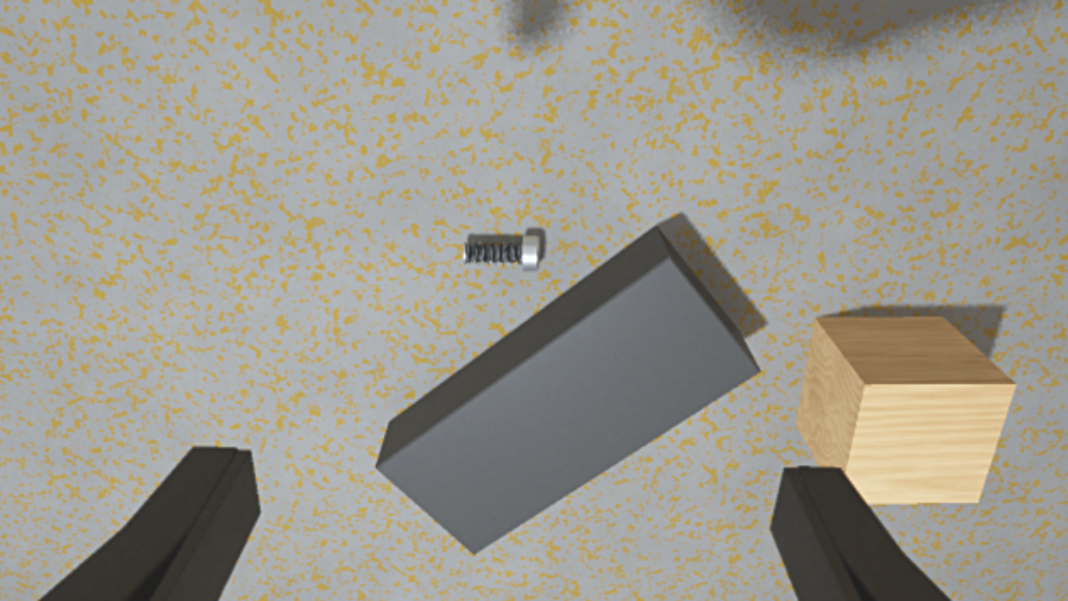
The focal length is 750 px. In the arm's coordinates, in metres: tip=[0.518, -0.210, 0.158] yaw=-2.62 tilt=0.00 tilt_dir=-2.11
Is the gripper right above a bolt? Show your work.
Bolt: pixel (506, 253)
Where the gripper would land: (527, 159)
Offset right in the picture ≈ -0.007 m
Offset up in the picture ≈ -0.036 m
Picture right, in the arm's axes = (cos(yaw), sin(yaw)) = (cos(-2.62), sin(-2.62)) = (-0.867, -0.498)
Picture up, in the arm's axes = (-sin(yaw), cos(yaw)) = (0.498, -0.867)
Move = offset right * picture right + offset up * picture up = -0.007 * (-0.867, -0.498) + (-0.036) * (0.498, -0.867) = (-0.012, 0.035) m
Goal = tip + move = (0.518, -0.210) + (-0.012, 0.035) = (0.506, -0.175) m
Distance to move = sqrt((-0.012)^2 + 0.035^2) = 0.037 m
Lined up (within 0.02 m)? 0.037 >= 0.02, so no
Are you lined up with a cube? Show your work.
Cube: pixel (902, 407)
Where the gripper would land: (527, 159)
Offset right in the picture ≈ 0.149 m
Offset up in the picture ≈ -0.076 m
Picture right, in the arm's axes = (cos(yaw), sin(yaw)) = (cos(-2.62), sin(-2.62)) = (-0.867, -0.498)
Picture up, in the arm's axes = (-sin(yaw), cos(yaw)) = (0.498, -0.867)
Move = offset right * picture right + offset up * picture up = 0.149 * (-0.867, -0.498) + (-0.076) * (0.498, -0.867) = (-0.167, -0.008) m
Goal = tip + move = (0.518, -0.210) + (-0.167, -0.008) = (0.351, -0.218) m
Distance to move = sqrt((-0.167)^2 + (-0.008)^2) = 0.167 m
Lined up (within 0.02 m)? 0.167 >= 0.02, so no
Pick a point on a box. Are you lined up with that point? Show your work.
Box: pixel (566, 395)
Where the gripper would land: (527, 159)
Offset right in the picture ≈ 0.020 m
Offset up in the picture ≈ -0.088 m
Picture right, in the arm's axes = (cos(yaw), sin(yaw)) = (cos(-2.62), sin(-2.62)) = (-0.867, -0.498)
Picture up, in the arm's axes = (-sin(yaw), cos(yaw)) = (0.498, -0.867)
Move = offset right * picture right + offset up * picture up = 0.020 * (-0.867, -0.498) + (-0.088) * (0.498, -0.867) = (-0.061, 0.066) m
Goal = tip + move = (0.518, -0.210) + (-0.061, 0.066) = (0.457, -0.144) m
Distance to move = sqrt((-0.061)^2 + 0.066^2) = 0.090 m
Lined up (within 0.02 m)? 0.090 >= 0.02, so no
